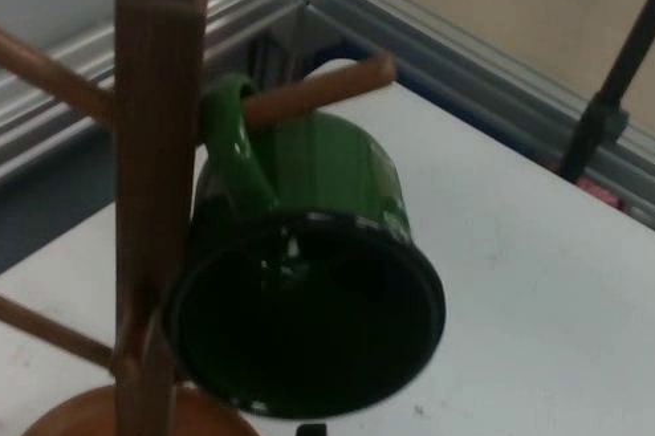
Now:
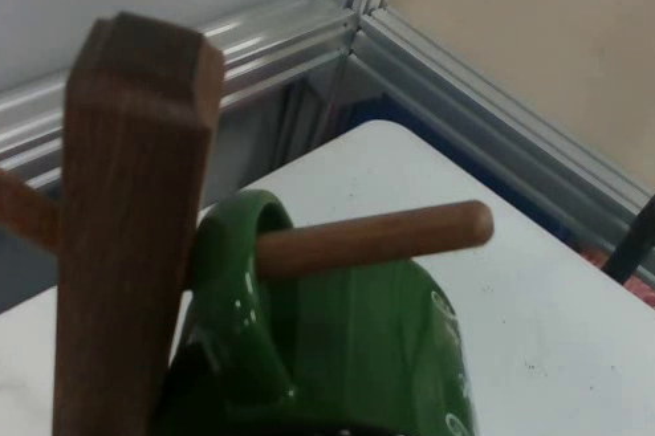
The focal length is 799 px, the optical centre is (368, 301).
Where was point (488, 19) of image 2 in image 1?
out of view
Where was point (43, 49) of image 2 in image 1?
[27, 27]
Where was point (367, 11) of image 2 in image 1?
out of view
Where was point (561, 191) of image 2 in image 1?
[514, 109]
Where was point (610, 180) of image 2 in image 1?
[557, 94]
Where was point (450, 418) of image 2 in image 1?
[389, 217]
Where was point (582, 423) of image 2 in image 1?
[539, 298]
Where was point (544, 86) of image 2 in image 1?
[488, 14]
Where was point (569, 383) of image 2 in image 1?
[526, 267]
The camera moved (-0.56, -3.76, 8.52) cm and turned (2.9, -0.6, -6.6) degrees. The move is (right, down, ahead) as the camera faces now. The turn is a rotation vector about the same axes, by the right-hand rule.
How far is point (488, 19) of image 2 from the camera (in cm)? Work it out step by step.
Match in image 1: out of view, so can't triangulate
Depth by eye ≈ 90.7 cm
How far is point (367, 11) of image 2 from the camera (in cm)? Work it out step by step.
Match in image 1: out of view, so can't triangulate
Depth by eye ≈ 92.5 cm
